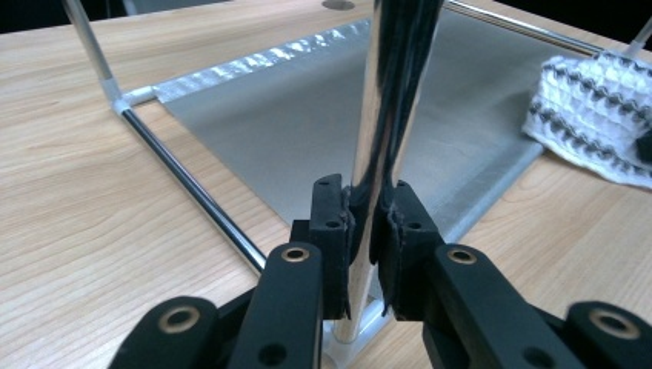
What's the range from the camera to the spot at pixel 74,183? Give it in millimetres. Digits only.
215
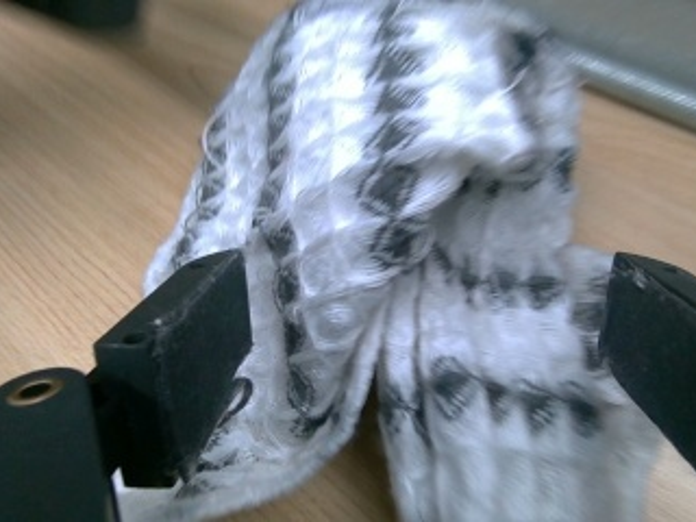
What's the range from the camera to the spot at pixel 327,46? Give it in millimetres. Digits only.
98
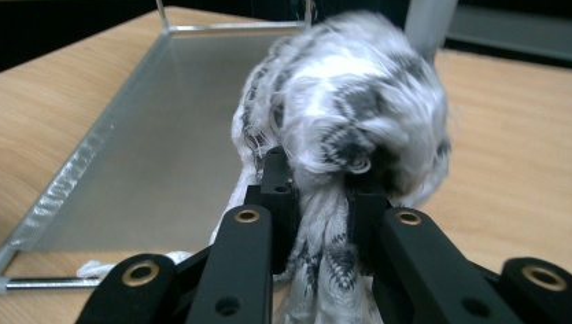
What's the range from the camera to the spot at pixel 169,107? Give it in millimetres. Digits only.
369
